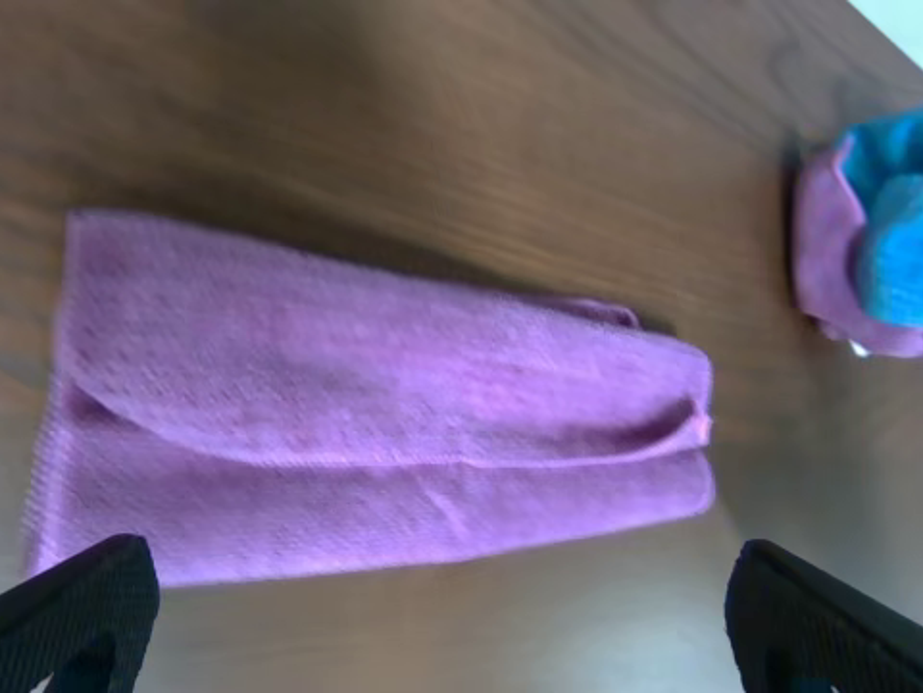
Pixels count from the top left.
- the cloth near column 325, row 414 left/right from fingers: 35 millimeters left.
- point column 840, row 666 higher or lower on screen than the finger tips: Lower.
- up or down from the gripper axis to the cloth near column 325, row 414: Down.
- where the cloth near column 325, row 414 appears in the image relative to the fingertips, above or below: Above.
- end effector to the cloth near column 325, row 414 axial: 103 millimeters.
